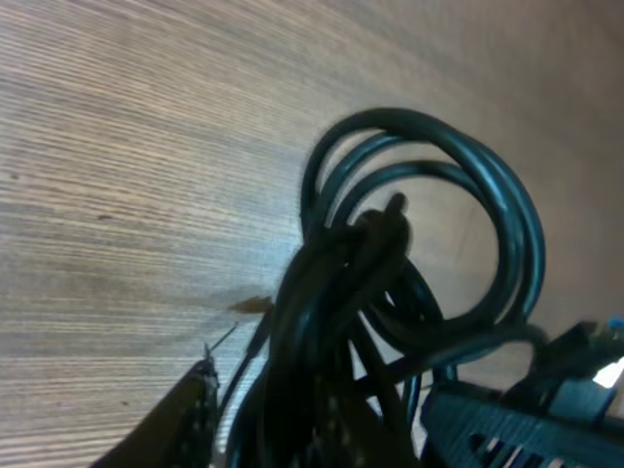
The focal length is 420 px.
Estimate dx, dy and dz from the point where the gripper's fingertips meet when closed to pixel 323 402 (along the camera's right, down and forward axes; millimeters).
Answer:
(12, -1, -12)

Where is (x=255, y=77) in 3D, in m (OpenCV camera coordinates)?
(-0.034, -0.094, 0.250)

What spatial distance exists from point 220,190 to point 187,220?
2.7 centimetres

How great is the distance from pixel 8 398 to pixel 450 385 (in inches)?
8.54

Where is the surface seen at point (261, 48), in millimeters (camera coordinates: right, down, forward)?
(-30, -110, 249)

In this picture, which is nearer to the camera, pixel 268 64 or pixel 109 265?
pixel 109 265

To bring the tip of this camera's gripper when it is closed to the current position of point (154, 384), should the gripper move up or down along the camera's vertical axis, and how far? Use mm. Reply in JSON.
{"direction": "down", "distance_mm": 59}

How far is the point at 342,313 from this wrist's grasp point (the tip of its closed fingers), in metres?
0.023

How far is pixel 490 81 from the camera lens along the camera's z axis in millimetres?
371

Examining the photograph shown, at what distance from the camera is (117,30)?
204 mm

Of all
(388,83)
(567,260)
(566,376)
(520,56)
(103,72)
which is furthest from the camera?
(567,260)

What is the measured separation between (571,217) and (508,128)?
163 millimetres

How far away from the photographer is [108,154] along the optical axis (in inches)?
8.34

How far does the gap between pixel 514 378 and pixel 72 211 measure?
0.483 m

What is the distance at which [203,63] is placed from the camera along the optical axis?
23.1 cm

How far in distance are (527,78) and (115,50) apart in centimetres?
35.4

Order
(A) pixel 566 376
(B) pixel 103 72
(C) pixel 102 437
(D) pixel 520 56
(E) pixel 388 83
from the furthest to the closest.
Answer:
(D) pixel 520 56, (E) pixel 388 83, (C) pixel 102 437, (B) pixel 103 72, (A) pixel 566 376

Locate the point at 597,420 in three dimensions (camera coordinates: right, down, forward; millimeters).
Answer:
(87, 57, 136)

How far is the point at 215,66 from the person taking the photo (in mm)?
235

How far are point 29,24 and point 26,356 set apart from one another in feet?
0.542

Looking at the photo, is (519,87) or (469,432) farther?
(519,87)

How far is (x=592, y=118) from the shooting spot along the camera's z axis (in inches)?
18.66

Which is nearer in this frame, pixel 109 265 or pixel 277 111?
pixel 109 265

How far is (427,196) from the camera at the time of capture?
1.162 feet

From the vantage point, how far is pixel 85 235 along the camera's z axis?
213 millimetres

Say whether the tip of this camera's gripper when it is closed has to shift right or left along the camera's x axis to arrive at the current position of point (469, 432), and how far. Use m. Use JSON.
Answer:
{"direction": "right", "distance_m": 0.060}

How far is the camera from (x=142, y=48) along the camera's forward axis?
0.696 feet
